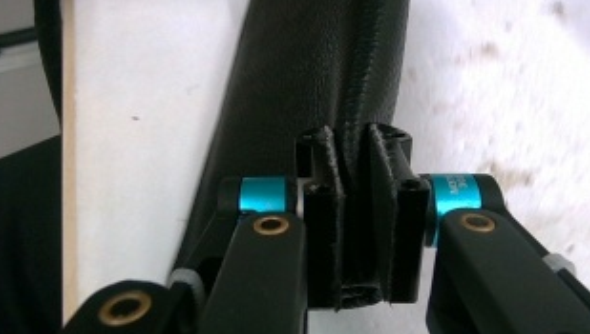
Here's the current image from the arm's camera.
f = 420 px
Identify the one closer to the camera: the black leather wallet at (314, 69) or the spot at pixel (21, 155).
The black leather wallet at (314, 69).
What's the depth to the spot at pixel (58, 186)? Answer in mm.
309 millimeters.
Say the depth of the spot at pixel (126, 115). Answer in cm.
21.4 centimeters.
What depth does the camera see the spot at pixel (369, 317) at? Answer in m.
0.144 meters.
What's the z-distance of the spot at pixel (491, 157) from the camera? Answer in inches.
6.8 inches.
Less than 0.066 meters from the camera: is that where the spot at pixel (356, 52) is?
No.
